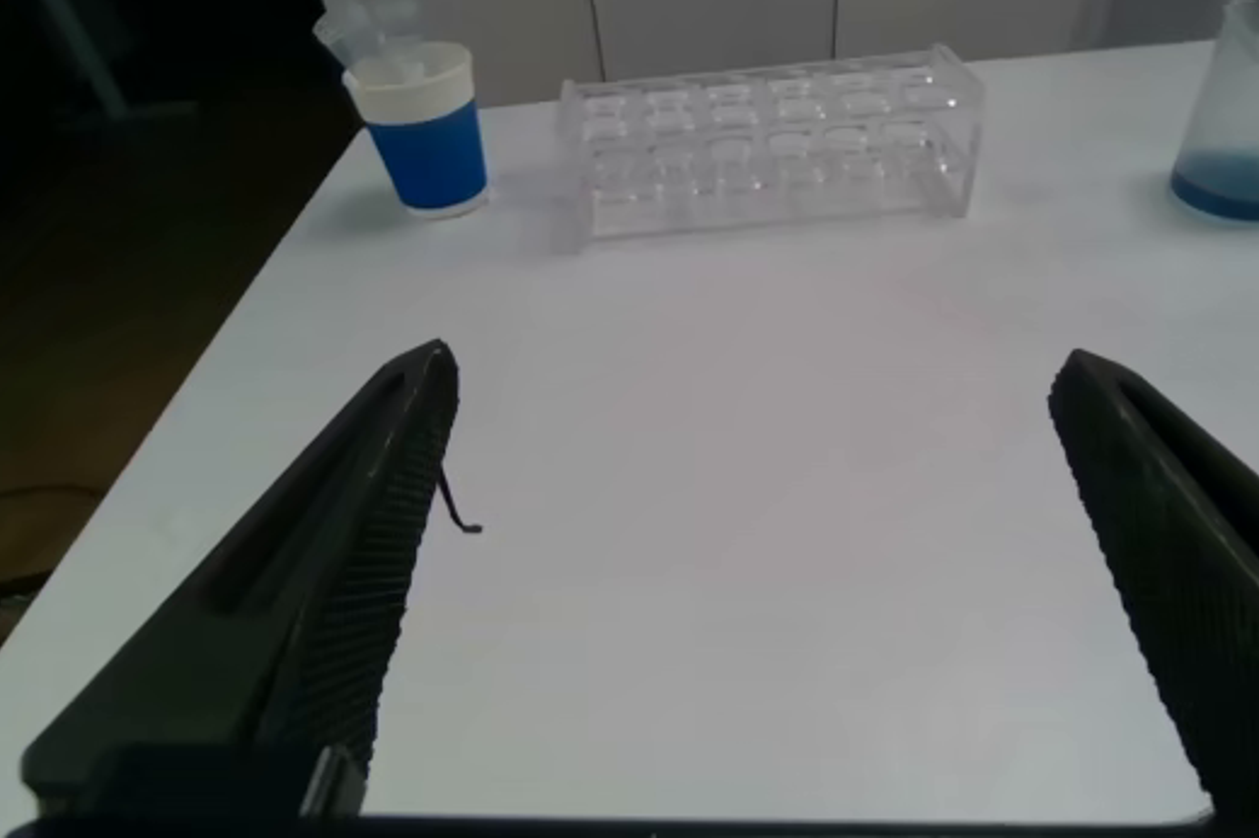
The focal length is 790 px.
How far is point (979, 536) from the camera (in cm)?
29.6
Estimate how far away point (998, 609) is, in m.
0.273
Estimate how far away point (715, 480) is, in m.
0.327
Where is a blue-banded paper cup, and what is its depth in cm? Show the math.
Position in the image: (412, 88)
Edges: (402, 51), (451, 214)
Apparent size = √((451 − 402)² + (214 − 51)²) = 170 px
Physical size ≈ 10.3 cm
Depth = focal length × physical size / apparent size = 790 × 10.3 / 170 = 47.9 cm
